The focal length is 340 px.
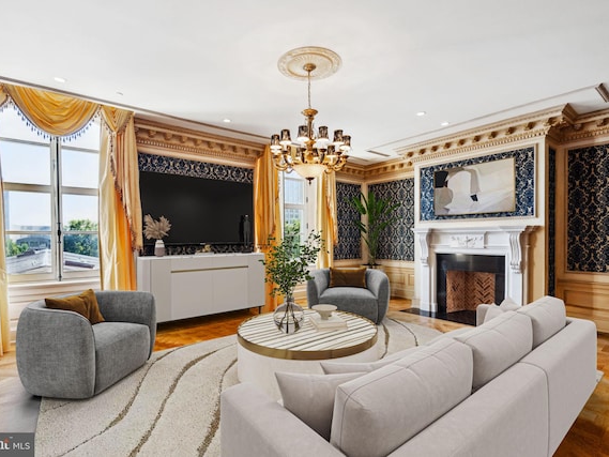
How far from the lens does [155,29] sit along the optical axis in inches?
96.4

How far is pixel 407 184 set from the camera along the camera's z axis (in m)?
6.36

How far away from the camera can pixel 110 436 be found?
1.98 m

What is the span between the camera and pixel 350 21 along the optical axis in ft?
7.74

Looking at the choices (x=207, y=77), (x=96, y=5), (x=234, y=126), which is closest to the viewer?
(x=96, y=5)

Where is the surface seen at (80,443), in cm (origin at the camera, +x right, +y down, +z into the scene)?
(-124, 120, 191)

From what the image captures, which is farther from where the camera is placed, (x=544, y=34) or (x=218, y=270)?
(x=218, y=270)

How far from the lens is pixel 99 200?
4.02 meters

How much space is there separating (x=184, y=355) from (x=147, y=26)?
2789 millimetres

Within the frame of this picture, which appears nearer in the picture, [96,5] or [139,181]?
[96,5]

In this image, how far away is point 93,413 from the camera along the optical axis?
222cm

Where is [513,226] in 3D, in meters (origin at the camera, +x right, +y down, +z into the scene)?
(2.62, -0.03, 4.34)

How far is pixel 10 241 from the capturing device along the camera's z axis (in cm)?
375

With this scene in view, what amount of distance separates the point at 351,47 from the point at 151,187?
10.3 feet

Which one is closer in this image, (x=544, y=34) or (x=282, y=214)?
(x=544, y=34)

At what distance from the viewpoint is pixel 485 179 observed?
4.80 metres

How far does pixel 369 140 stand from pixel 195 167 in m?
2.65

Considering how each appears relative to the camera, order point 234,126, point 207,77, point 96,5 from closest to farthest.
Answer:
point 96,5 → point 207,77 → point 234,126

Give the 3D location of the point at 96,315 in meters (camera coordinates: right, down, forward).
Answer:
(-1.76, 0.73, 2.91)

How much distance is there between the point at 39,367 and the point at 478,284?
5499 mm

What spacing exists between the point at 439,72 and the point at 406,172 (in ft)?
10.9

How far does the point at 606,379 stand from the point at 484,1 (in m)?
3.02

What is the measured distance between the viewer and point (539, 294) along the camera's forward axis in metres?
4.27
